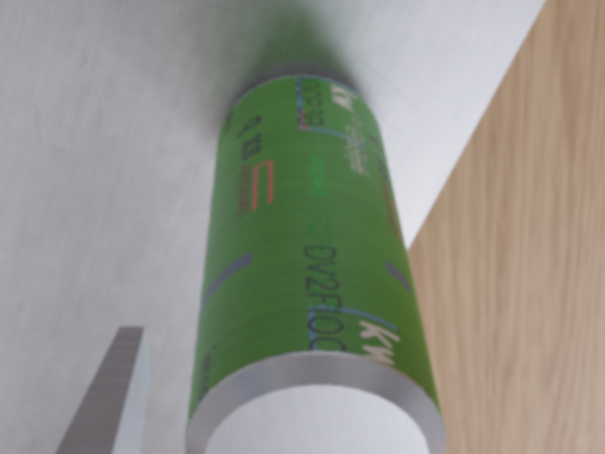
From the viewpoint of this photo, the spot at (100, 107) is 28.0 cm away.
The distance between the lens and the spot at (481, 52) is 27.4 cm.
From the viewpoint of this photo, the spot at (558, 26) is 27.0 cm away.
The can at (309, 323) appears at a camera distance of 17.4 cm.
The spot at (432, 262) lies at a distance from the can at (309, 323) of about 15.1 cm.
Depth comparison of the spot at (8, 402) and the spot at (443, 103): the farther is the spot at (8, 402).
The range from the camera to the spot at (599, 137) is 29.2 cm.
